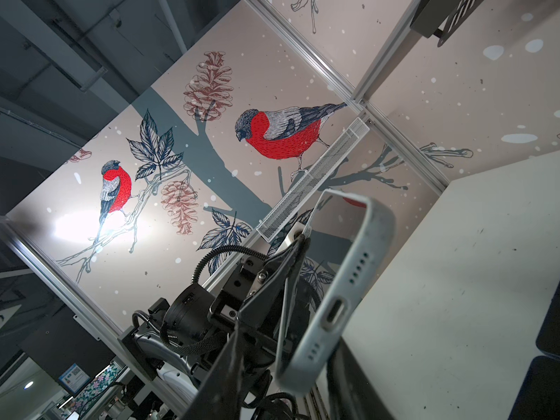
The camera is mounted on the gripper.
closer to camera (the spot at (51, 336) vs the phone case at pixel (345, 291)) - The phone case at pixel (345, 291).
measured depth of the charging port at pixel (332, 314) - 7.9 centimeters.
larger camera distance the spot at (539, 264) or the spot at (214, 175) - The spot at (214, 175).
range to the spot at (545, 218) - 39.7 centimeters.
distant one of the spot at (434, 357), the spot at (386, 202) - The spot at (386, 202).
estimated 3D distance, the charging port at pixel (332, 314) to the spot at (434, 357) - 44.0 centimeters.
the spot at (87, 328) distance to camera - 78.1 centimeters.
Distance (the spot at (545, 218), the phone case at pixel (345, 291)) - 54.5 centimeters.
